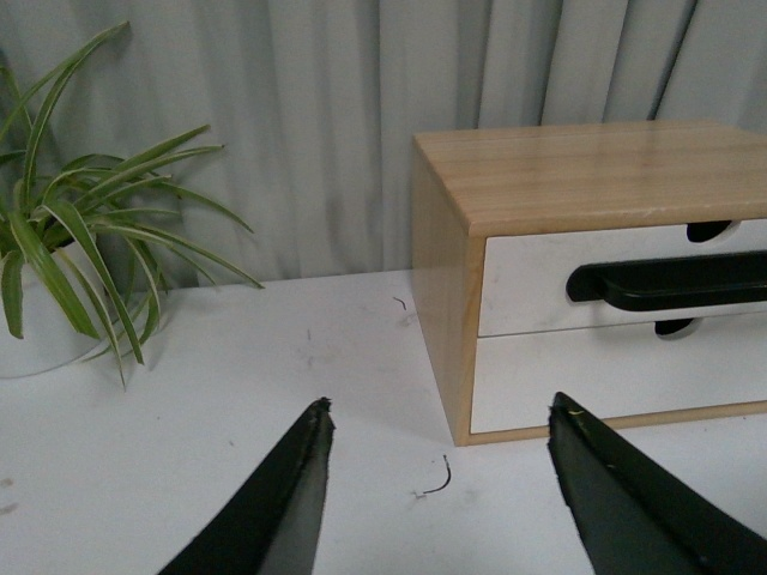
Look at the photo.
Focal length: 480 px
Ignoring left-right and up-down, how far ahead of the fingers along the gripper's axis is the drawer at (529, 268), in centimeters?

about 20.8 cm

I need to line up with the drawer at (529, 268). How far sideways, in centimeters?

right by 8.9 cm

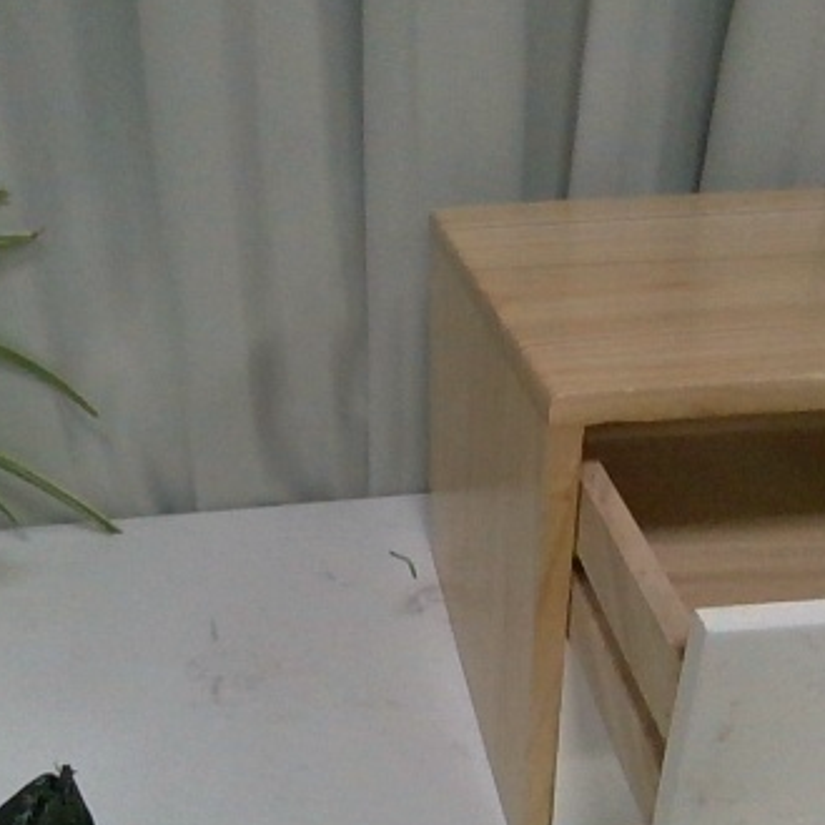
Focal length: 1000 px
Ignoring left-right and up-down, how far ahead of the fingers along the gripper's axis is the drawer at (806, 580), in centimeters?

about 20.7 cm

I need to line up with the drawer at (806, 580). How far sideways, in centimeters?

right by 13.9 cm

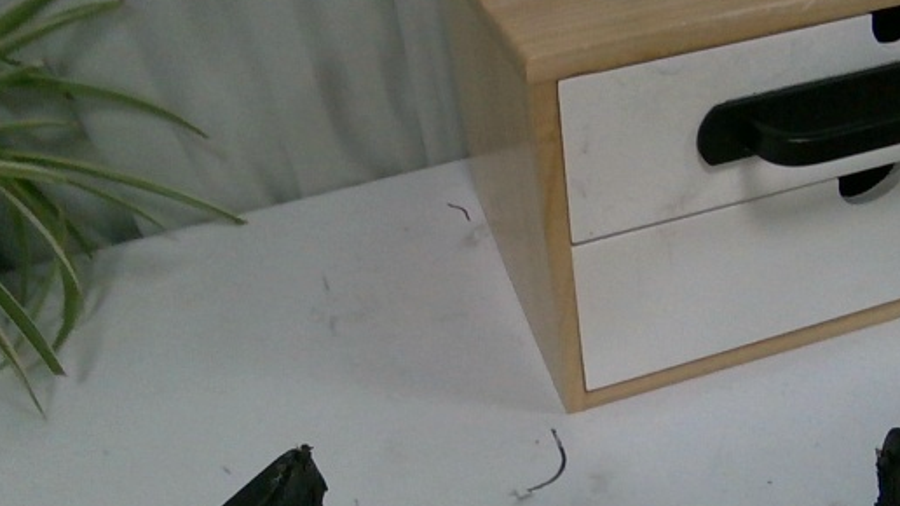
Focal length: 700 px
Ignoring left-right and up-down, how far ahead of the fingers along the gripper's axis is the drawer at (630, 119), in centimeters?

about 20.6 cm

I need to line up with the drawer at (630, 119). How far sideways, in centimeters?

right by 3.9 cm

